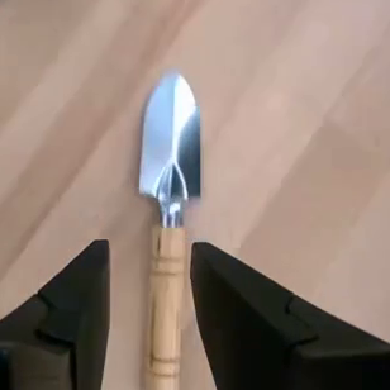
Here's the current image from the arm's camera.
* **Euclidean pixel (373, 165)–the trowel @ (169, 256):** 5.0 inches.
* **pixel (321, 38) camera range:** 9.8 inches.
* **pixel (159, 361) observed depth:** 8.4 inches.
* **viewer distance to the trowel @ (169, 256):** 8.7 inches.
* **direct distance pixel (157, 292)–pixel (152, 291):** 0.1 inches.
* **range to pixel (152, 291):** 8.6 inches.
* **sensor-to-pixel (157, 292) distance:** 8.6 inches.
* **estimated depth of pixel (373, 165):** 10.0 inches.
